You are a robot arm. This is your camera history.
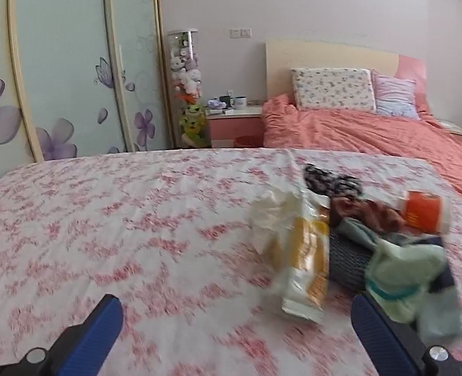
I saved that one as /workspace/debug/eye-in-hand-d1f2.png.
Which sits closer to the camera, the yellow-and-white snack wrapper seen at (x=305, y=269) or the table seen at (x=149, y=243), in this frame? Closer: the yellow-and-white snack wrapper
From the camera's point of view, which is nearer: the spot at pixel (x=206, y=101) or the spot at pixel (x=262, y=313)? The spot at pixel (x=262, y=313), I think.
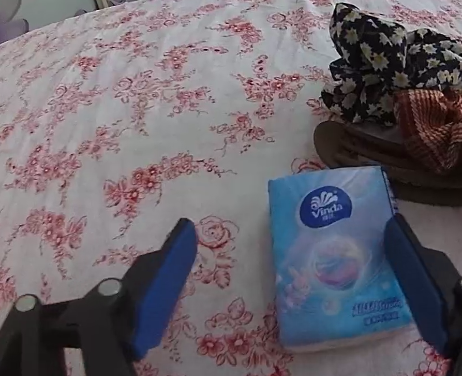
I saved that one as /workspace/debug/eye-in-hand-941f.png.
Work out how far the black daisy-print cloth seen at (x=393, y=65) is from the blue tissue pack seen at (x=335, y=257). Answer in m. I'd say 0.09 m.
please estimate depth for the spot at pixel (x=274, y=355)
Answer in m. It's about 0.11 m away.
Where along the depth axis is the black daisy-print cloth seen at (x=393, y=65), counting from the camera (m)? Somewhere near 0.12 m.
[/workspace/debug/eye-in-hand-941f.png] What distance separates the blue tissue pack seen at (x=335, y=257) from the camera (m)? It's about 0.11 m away.
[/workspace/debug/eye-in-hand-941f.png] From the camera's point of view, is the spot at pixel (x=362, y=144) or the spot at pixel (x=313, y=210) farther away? That would be the spot at pixel (x=362, y=144).
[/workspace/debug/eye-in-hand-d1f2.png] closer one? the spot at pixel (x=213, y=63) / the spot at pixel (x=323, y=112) the spot at pixel (x=323, y=112)
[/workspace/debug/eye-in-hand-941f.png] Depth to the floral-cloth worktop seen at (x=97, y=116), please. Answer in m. The depth is 0.22 m.
